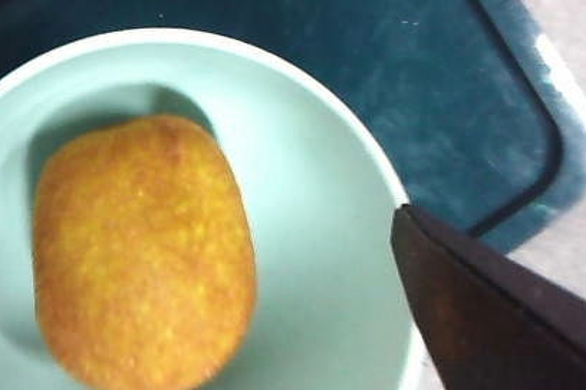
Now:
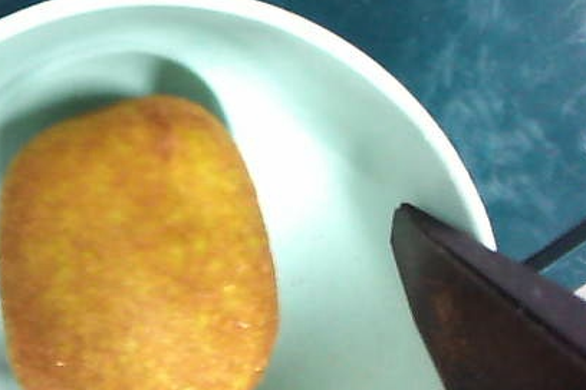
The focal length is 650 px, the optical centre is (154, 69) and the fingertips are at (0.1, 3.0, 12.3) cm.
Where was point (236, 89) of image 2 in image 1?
[221, 109]
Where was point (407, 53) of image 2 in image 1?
[341, 77]
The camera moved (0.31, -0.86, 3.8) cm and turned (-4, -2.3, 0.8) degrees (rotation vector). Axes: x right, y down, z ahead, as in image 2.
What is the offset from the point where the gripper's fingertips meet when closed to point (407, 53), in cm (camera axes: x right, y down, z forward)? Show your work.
In image 1: (341, 77)
Lens distortion: small
With the camera's turn undone = (341, 77) rotated by (4, 2.3, -0.8) degrees = (370, 29)
Shift in x = 370 - 407 = -37 px
Pixels from centre = 370 - 154 = 216 px
Depth = (focal length * move right - pixels from centre * move ahead) / shift = (650 * 0.31 - 216 * 3.8) / (-37) = (201.5 - 820.8) / (-37) = -619.3 / (-37) = 16.7 cm
Right of the camera = (x - centre x) * depth / focal length = (407 - 154) * 16.7 / 650 = 6.5 cm
Down from the camera = (y - centre y) * depth / focal length = (53 - 69) * 16.7 / 650 = -0.4 cm
Offset = (right, down, depth) - fingertips = (6.5, -0.4, 16.7) - (0.1, 3.0, 12.3) = (6.4, -3.4, 4.4) cm
Would the fingertips close on that exact spot? no
